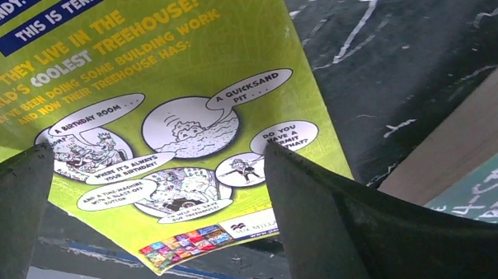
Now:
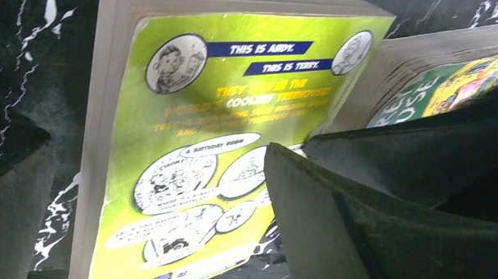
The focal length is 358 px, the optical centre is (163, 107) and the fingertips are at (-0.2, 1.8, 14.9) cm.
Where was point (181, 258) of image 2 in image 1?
[211, 212]
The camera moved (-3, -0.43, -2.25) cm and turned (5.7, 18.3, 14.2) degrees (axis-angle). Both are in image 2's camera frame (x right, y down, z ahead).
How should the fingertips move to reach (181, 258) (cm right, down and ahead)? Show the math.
Same point in image 1: (211, 212)
Lens distortion: small
With the camera's turn undone = (211, 212) rotated by (-5.7, -18.3, -14.2) degrees = (126, 250)
Shift in x = 126 - 181 = -55 px
Pixels from centre = 126 - 163 = -37 px
Depth = (focal length * move right - pixels from centre * move ahead) / shift = (358 * (-3) - (-37) * (-2.25)) / (-55) = (-1074 - 83.25) / (-55) = -1157.25 / (-55) = 21.0 cm
Right of the camera = (x - centre x) * depth / focal length = (181 - 163) * 21.0 / 358 = 1.1 cm
Down from the camera = (y - centre y) * depth / focal length = (258 - 107) * 21.0 / 358 = 8.9 cm
Offset = (right, down, depth) - fingertips = (1.1, 8.9, 21.0) - (-0.2, 1.8, 14.9) = (1.3, 7.1, 6.1) cm
Between the fingers? no
